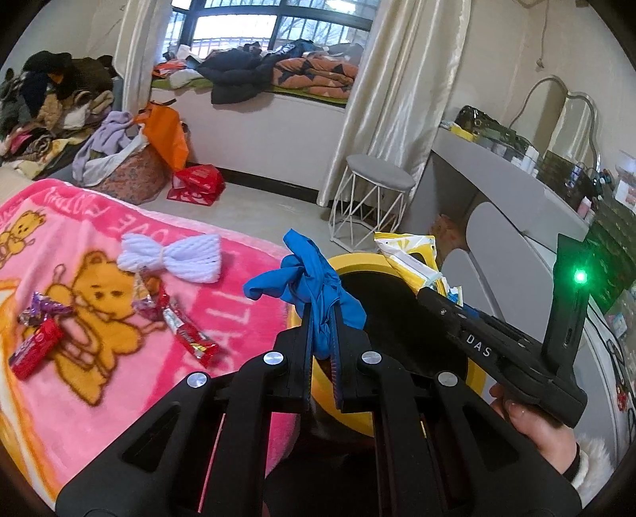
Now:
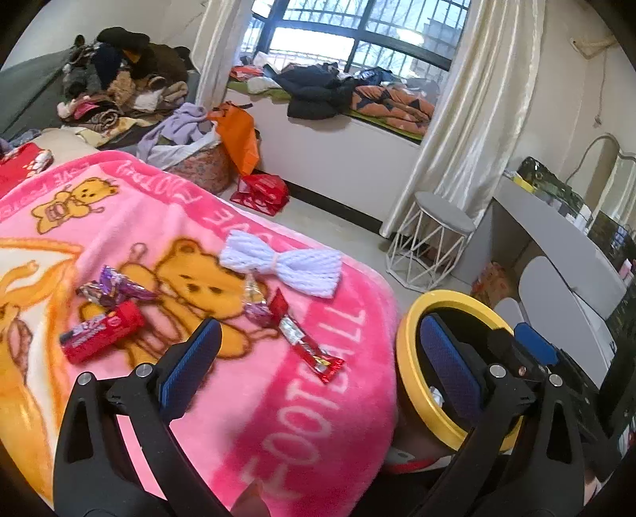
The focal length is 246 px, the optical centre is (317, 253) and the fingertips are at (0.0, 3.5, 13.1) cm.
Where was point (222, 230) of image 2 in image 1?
[122, 236]
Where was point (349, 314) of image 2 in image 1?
[238, 295]
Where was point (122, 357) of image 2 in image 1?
[52, 367]
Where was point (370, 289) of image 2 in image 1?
[264, 266]
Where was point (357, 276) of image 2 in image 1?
[251, 254]
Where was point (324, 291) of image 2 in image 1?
[205, 276]
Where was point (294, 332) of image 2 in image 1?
[173, 321]
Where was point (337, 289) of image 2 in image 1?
[224, 271]
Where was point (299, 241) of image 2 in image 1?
[195, 230]
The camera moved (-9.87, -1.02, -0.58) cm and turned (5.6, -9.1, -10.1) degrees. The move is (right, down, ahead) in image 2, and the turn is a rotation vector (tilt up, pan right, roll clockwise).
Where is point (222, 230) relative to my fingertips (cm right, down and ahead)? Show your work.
Same point in image 1: (122, 236)
Lens distortion: too large to triangulate
Depth ≈ 33.1 cm
Right of the camera ≈ -13.7 cm
Down from the camera ≈ -3.3 cm
Offset = (right, down, depth) - fingertips = (-13.7, -3.3, 33.1) - (0.0, 3.5, 13.1) = (-13.7, -6.8, 20.0) cm
Would the fingertips close on that exact spot? no
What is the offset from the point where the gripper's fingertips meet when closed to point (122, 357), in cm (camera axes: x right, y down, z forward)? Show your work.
Same point in image 1: (52, 367)
Lens distortion: too large to triangulate
Depth ≈ 15.2 cm
Right of the camera ≈ -17.5 cm
Down from the camera ≈ 9.3 cm
Offset = (right, down, depth) - fingertips = (-17.5, 9.3, 15.2) - (0.0, 3.5, 13.1) = (-17.5, 5.8, 2.1) cm
Would the fingertips close on that exact spot? no
